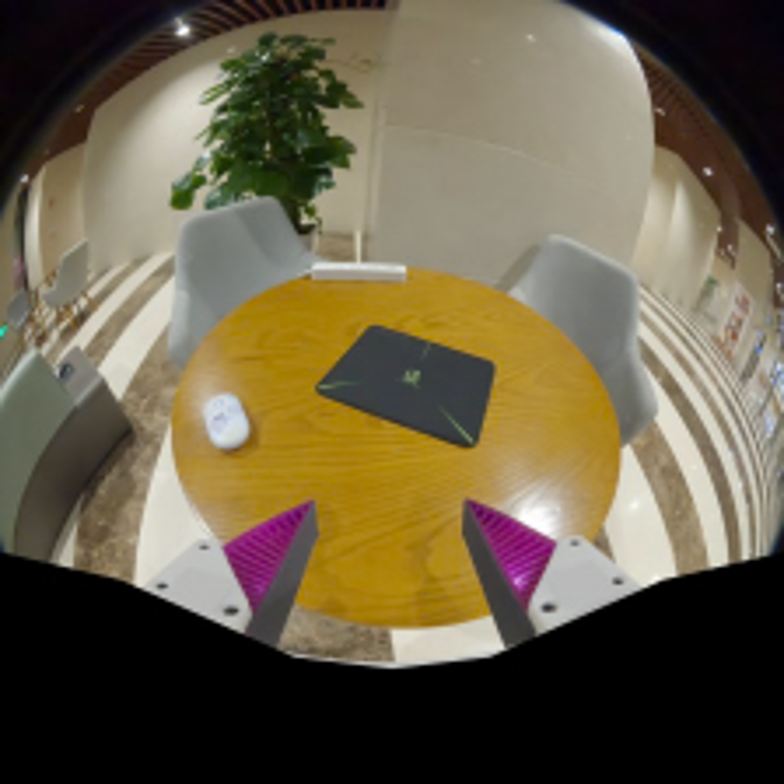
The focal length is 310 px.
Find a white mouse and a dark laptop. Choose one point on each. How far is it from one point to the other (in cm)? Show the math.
White mouse: pixel (225, 421), depth: about 35.9 cm
Dark laptop: pixel (425, 376), depth: about 48.7 cm
Offset across the image: about 27.8 cm
Depth offset = 48.7 - 35.9 = 12.8 cm
Total distance = sqrt(offset across the image^2 + depth offset^2) = sqrt(27.8^2 + 12.8^2) = 30.6 cm
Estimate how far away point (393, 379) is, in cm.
47.5
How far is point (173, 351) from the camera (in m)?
0.702
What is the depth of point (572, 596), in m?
0.063
